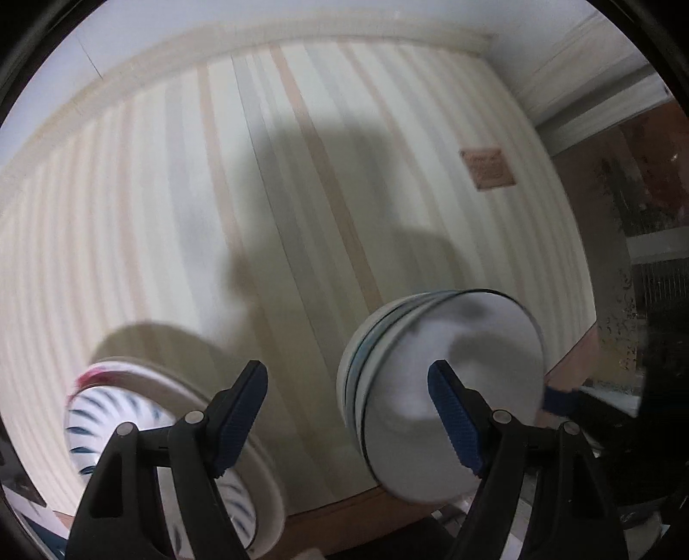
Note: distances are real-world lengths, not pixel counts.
How far is pixel (271, 503) located from pixel (386, 155)?
Roughly 295 mm in a straight line.
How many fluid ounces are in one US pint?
16 fluid ounces
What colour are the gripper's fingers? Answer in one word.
Black
How far is pixel (469, 431) located from the striped tablecloth near (267, 206)?
Straight line: 185 mm.
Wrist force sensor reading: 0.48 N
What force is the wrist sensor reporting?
The wrist sensor is reporting 0.48 N.
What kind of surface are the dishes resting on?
They are resting on a table with a striped covering.
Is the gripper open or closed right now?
The gripper is open, with its fingers spread apart.
What distance separates the striped tablecloth near (267, 206) from the camera?
The depth is 183 mm.
